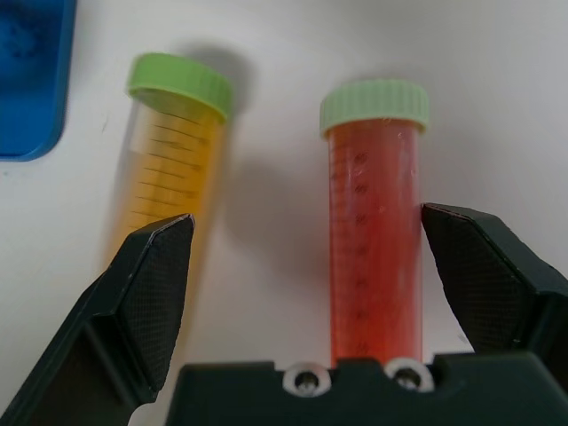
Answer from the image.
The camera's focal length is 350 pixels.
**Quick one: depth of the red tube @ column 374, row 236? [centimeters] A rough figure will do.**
10 cm

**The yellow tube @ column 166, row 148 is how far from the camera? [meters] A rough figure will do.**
0.12 m

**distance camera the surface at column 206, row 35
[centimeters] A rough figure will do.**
13 cm

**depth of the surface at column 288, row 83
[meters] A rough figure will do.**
0.13 m

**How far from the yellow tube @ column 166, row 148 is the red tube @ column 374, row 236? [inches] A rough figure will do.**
3 in

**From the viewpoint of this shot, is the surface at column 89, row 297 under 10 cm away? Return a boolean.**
true

